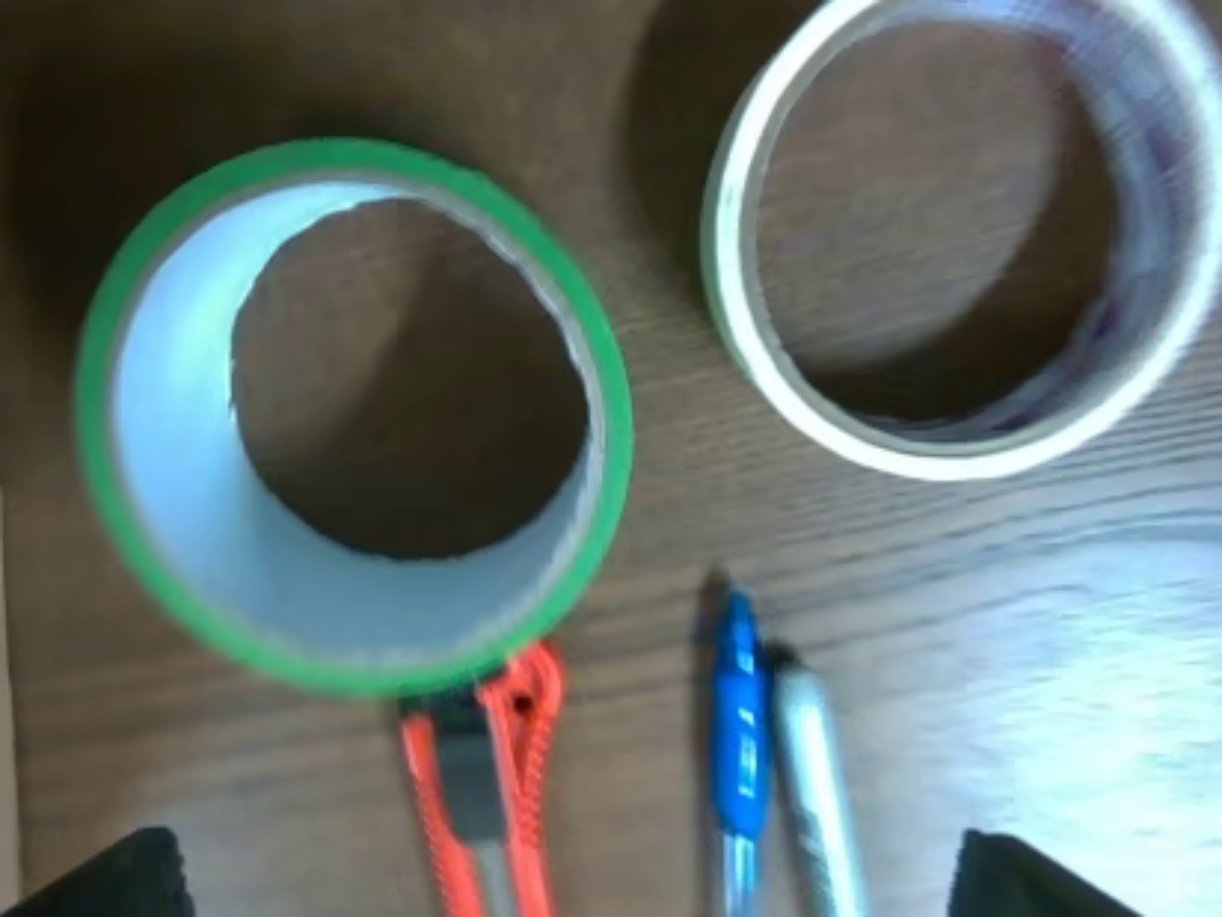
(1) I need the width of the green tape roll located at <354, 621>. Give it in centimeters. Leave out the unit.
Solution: 8.8
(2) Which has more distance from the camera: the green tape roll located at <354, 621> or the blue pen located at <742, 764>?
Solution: blue pen
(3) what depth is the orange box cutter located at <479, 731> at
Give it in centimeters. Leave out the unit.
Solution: 21.4
